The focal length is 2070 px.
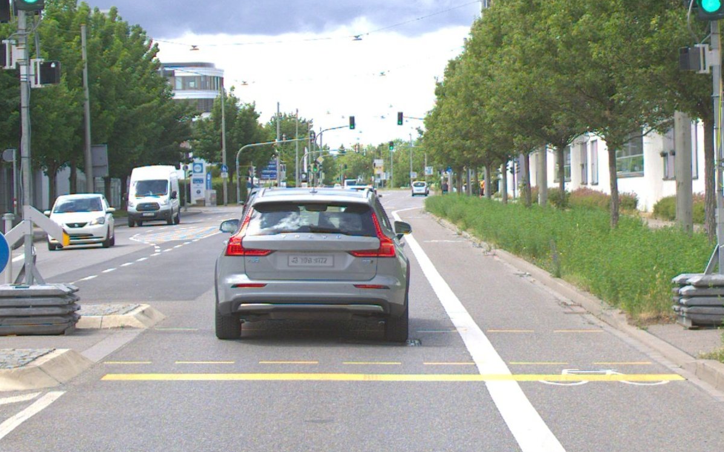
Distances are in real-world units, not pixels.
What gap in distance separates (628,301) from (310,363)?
6842 millimetres

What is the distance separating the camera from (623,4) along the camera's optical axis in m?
27.8

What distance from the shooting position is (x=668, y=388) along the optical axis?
15656 millimetres

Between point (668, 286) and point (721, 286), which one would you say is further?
point (668, 286)

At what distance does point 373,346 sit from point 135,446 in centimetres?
722

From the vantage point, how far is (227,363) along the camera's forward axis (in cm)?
1797

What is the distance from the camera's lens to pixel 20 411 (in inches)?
553

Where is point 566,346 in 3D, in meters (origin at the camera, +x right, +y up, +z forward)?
(1.95, -1.14, 19.69)

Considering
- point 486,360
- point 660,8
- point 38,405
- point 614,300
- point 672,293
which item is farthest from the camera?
point 660,8

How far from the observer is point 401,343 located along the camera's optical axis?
65.5 ft

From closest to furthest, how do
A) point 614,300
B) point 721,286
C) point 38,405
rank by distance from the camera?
point 38,405 < point 721,286 < point 614,300

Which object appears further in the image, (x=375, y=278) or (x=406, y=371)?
(x=375, y=278)

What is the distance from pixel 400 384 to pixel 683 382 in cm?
223

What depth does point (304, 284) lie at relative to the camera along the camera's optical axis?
1865 cm

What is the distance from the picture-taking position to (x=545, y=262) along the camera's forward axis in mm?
37370

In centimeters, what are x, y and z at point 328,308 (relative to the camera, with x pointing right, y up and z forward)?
(-30, -74, 1868)

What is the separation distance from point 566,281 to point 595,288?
10.6 feet

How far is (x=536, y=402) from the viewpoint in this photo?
14.7 m

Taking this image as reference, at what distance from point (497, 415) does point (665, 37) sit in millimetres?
13656

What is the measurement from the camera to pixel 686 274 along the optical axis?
21985mm

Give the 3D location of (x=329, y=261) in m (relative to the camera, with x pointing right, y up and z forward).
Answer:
(-0.29, -0.31, 18.76)

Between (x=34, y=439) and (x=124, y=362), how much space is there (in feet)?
17.6

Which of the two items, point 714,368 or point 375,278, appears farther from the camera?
point 375,278
